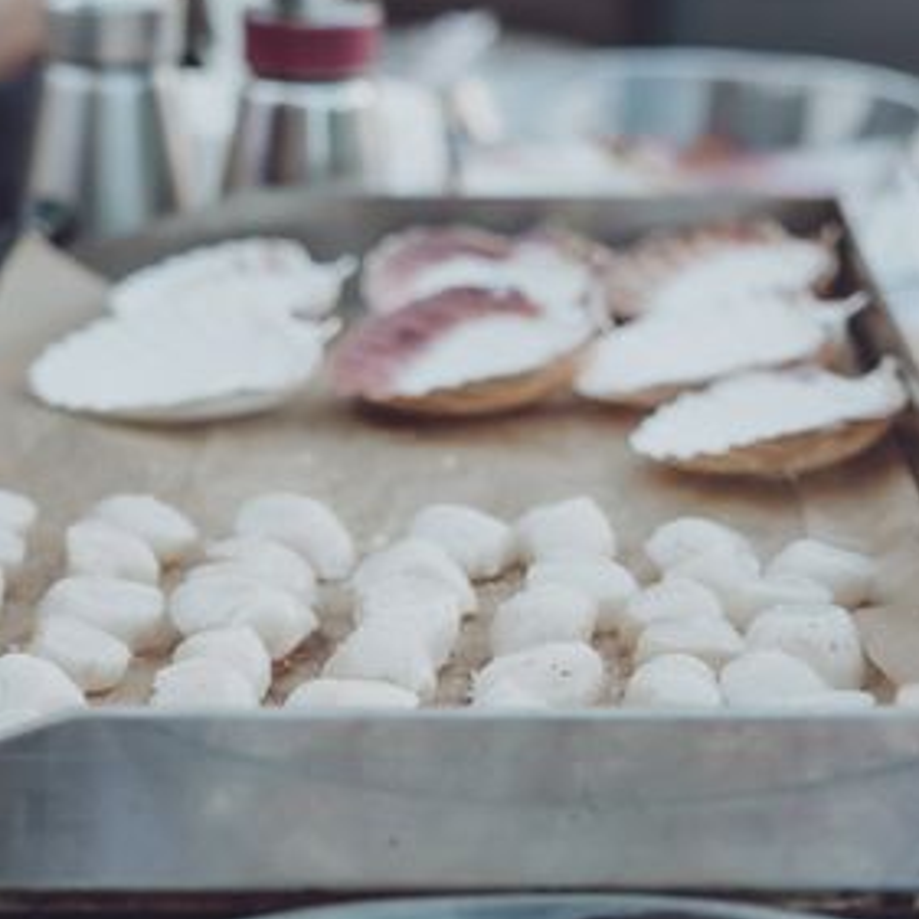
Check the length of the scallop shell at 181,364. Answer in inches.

5.0 inches

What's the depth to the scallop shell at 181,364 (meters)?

1.744 meters

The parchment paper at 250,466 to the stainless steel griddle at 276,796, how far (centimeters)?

45.0 centimeters

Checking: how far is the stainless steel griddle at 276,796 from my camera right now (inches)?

49.5 inches

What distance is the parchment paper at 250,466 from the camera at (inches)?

66.8 inches

